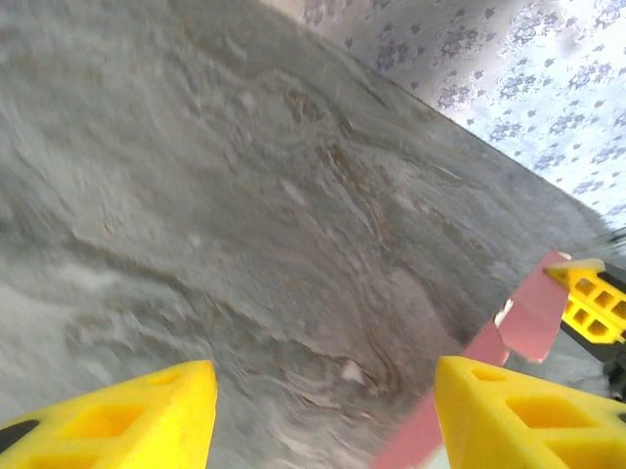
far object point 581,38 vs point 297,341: point 581,38
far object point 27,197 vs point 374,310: point 374,310
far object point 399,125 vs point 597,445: point 399,125
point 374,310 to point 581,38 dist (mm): 428
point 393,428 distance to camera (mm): 343
